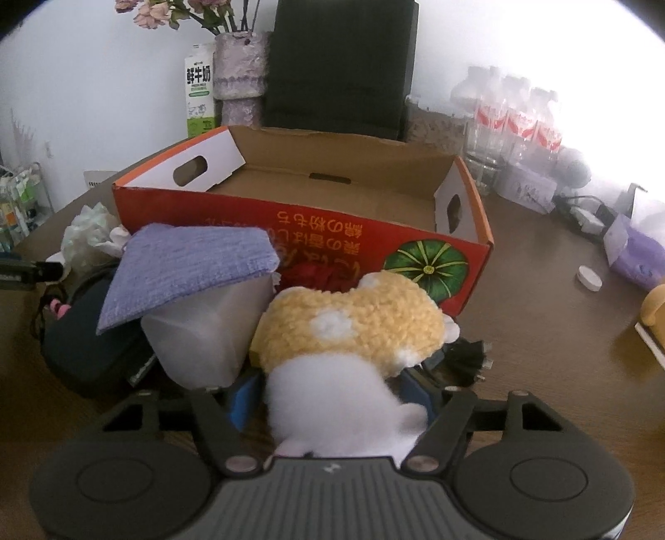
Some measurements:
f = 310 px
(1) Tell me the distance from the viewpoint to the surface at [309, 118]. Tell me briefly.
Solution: The surface at [309, 118] lies at roughly 49.5 centimetres from the camera.
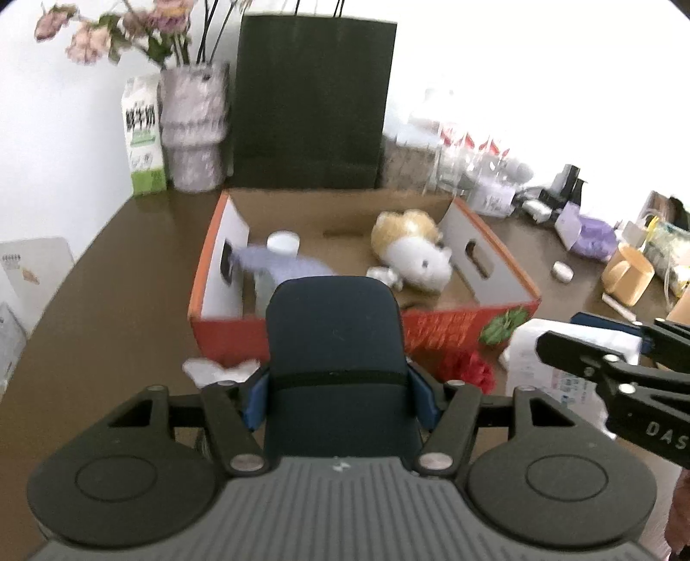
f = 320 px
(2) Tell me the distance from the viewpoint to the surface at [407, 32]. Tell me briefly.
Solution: The surface at [407, 32] lies at roughly 46.8 centimetres from the camera.
